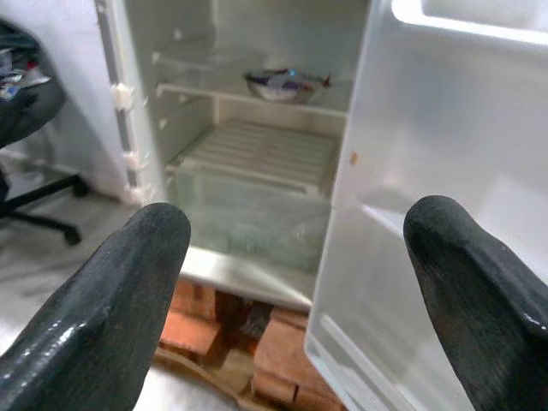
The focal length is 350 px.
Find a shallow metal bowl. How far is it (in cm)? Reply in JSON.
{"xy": [285, 84], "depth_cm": 56.0}
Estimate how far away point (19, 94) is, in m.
0.909
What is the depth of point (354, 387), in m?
0.503
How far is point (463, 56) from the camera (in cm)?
28.2
